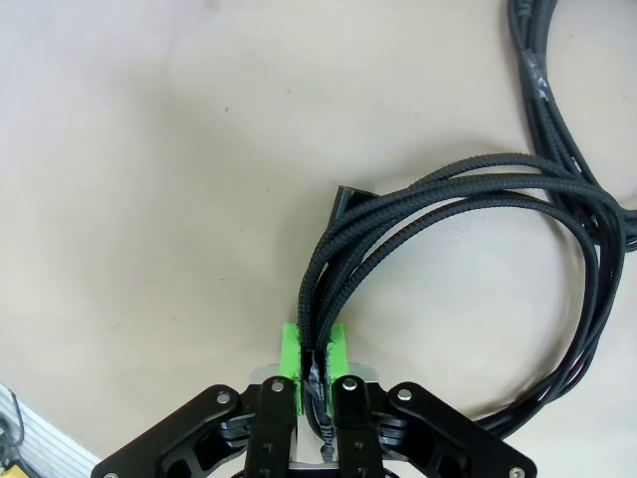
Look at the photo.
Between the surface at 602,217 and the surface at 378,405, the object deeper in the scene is the surface at 602,217.
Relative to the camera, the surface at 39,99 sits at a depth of 0.130 m.
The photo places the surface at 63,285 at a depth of 0.158 m.
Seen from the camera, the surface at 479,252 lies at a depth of 0.152 m.
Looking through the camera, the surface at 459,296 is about 0.158 m away.
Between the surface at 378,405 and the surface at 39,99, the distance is 0.201 m.
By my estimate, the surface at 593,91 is 0.128 m from the camera.
